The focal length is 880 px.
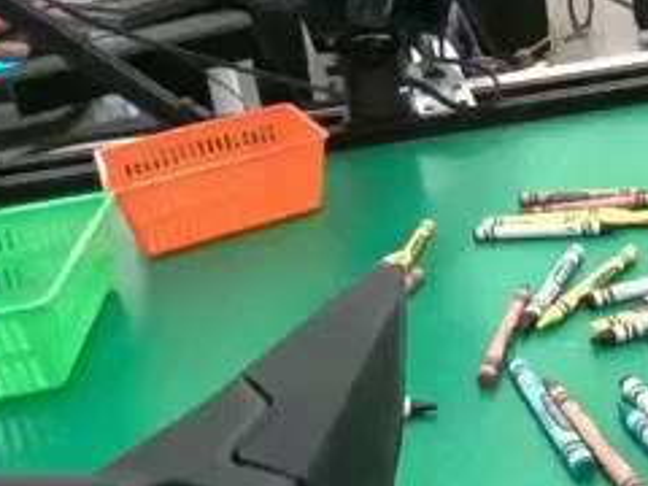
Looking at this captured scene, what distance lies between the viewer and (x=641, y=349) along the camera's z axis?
41.6 cm

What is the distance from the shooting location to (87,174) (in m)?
0.81

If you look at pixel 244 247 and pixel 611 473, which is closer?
pixel 611 473

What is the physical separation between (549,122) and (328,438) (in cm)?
66.8

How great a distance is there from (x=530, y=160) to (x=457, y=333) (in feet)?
0.73

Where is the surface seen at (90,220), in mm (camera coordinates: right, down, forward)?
(-141, -16, 565)

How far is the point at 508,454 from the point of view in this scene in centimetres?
37.3

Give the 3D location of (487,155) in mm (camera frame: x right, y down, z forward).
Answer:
(127, -68, 667)

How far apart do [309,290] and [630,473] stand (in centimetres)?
24.5

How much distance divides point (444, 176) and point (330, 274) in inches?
5.60

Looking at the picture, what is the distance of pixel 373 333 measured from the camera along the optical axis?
8.5 cm

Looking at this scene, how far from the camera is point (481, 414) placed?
40.3cm

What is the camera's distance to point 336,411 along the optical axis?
0.07 metres

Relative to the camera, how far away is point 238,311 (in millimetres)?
531

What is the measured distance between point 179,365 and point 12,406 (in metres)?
0.09

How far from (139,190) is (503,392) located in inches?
12.02

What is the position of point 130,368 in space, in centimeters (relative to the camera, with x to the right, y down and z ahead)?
(-10.2, 6.6, 50.1)

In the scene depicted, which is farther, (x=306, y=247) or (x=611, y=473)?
(x=306, y=247)

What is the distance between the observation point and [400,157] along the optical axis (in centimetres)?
69.4

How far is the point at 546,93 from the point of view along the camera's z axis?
762mm

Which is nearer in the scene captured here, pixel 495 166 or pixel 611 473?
pixel 611 473
